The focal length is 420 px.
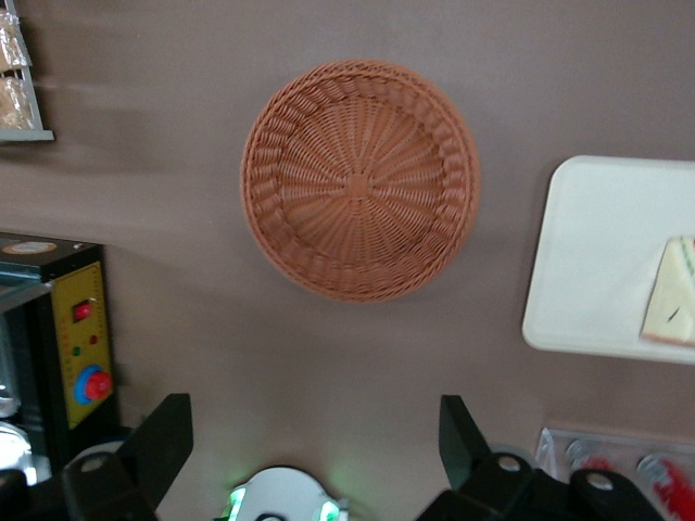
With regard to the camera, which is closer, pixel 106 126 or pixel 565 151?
pixel 565 151

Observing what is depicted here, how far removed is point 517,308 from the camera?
0.593 metres

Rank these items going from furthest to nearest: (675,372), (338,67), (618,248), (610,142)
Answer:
1. (675,372)
2. (618,248)
3. (610,142)
4. (338,67)

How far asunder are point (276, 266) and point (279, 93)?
0.697 feet

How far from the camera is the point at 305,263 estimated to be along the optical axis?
574mm

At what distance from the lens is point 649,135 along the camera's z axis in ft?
1.672

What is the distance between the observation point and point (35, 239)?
0.623m

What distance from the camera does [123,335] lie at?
67.7 cm

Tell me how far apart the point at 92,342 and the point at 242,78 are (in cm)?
44.4

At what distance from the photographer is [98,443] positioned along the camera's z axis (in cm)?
67.4

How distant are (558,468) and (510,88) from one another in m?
0.564

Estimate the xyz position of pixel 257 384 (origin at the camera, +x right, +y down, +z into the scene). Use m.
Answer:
(-0.149, 0.191, 0.677)

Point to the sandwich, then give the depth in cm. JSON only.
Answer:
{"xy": [669, 308], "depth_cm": 56.6}

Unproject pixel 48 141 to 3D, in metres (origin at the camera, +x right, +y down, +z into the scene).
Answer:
(-0.430, -0.177, 0.596)

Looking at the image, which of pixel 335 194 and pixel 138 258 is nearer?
pixel 335 194

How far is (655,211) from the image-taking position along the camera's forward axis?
0.533 meters

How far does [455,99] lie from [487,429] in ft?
1.604

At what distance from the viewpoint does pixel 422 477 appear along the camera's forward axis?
0.696m

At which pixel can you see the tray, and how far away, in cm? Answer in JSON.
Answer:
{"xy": [591, 262], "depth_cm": 56.1}
